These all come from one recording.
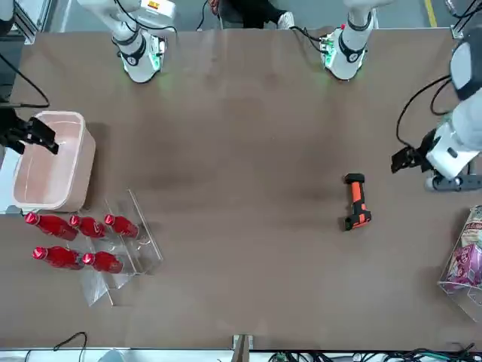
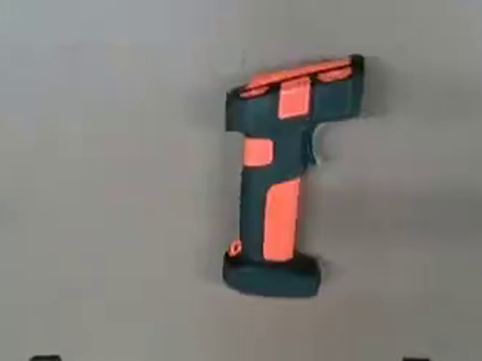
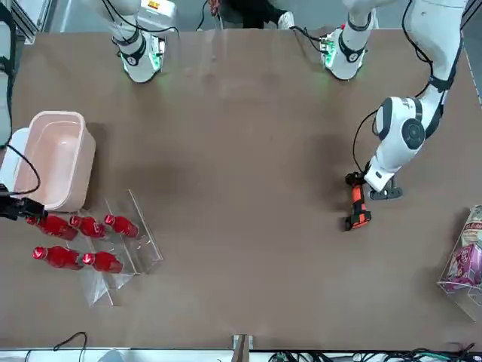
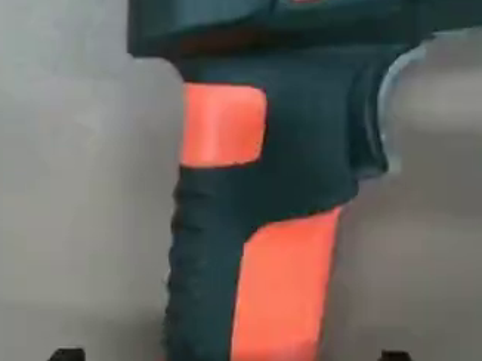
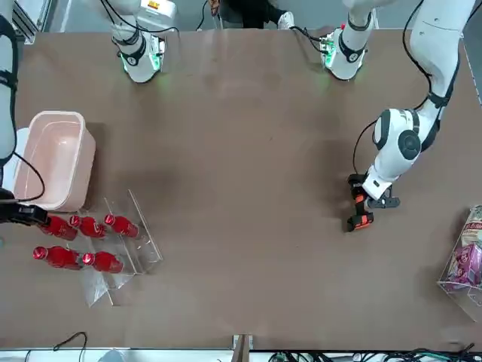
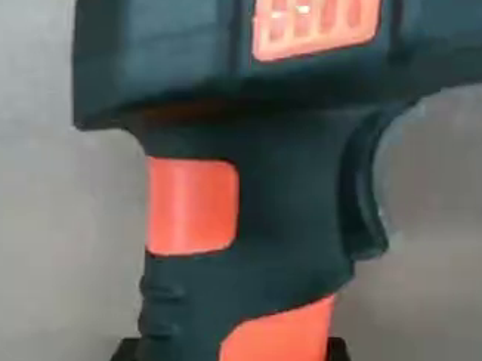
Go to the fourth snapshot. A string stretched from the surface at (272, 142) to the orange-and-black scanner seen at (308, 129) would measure 9 millimeters.
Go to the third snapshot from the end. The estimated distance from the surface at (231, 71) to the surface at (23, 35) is 85 millimeters.
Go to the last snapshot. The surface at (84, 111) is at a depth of 115 millimeters.
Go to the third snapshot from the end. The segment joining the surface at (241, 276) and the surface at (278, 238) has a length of 13 millimeters.
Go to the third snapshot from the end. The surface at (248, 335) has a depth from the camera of 145 millimeters.
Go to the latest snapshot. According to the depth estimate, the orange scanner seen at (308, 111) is 107 millimeters from the camera.
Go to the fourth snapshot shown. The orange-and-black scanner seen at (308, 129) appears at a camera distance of 133 millimeters.
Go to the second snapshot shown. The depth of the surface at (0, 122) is 466 millimeters.
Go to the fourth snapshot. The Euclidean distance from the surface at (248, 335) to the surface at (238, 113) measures 56 millimeters.
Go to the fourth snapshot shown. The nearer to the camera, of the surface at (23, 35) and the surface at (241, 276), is the surface at (241, 276).
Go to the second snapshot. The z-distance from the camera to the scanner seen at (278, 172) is 427 millimeters.
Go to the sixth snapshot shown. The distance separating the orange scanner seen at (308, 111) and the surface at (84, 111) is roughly 44 millimeters.
